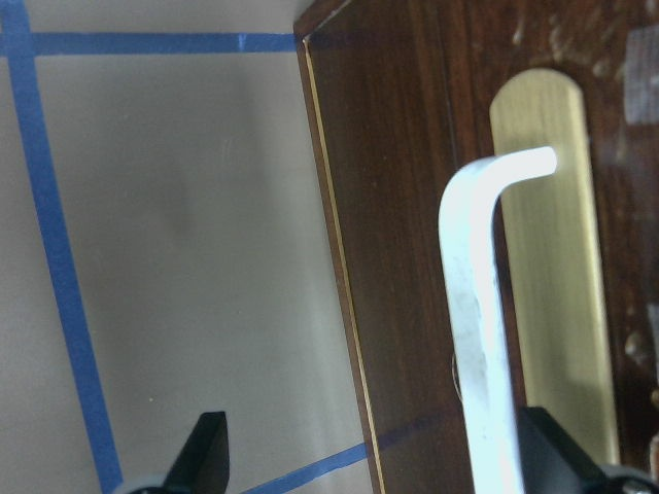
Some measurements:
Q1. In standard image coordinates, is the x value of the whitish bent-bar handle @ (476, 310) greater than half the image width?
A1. Yes

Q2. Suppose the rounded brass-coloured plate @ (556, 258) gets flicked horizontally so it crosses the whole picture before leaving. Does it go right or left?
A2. Left

